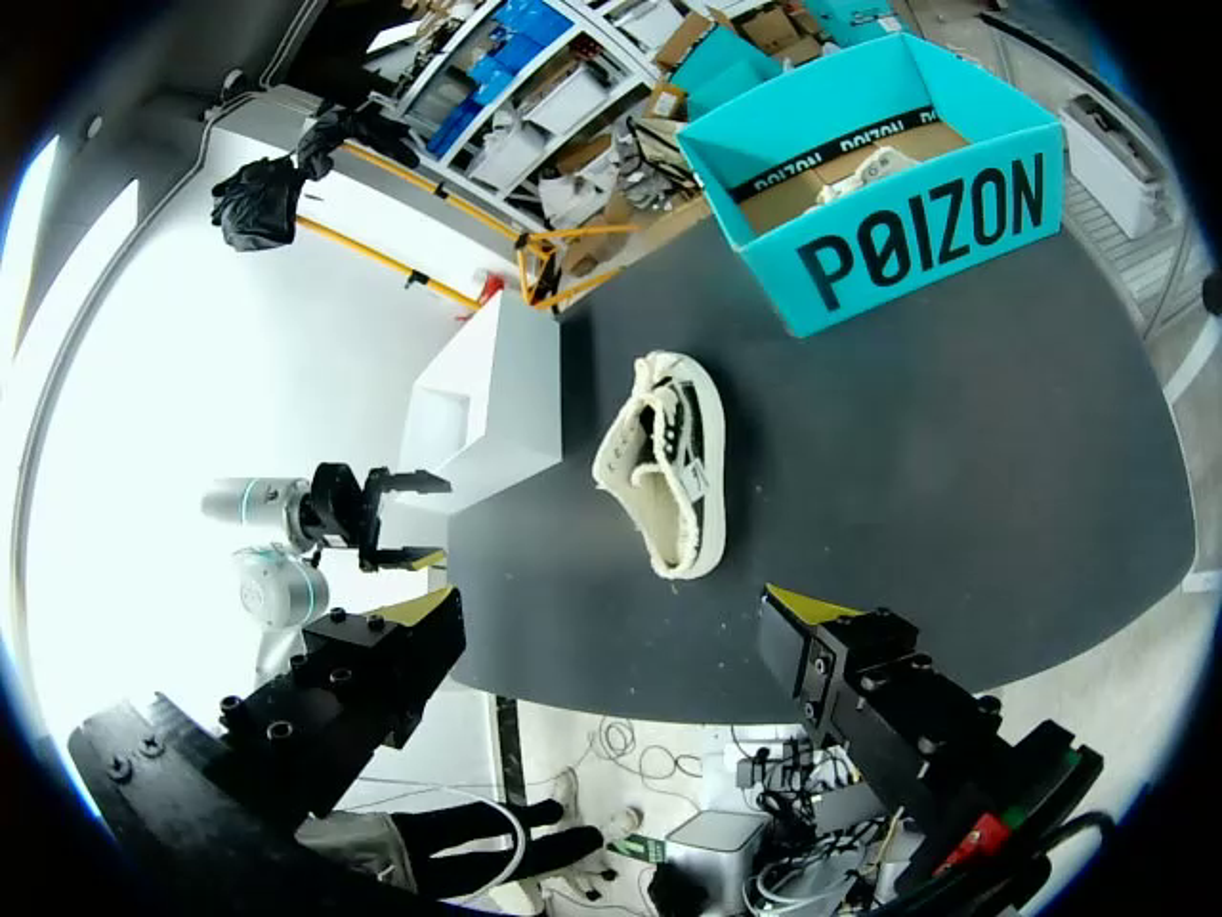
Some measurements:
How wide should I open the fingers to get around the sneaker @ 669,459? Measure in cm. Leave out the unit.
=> 14.0
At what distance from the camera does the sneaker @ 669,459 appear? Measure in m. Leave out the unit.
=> 0.379
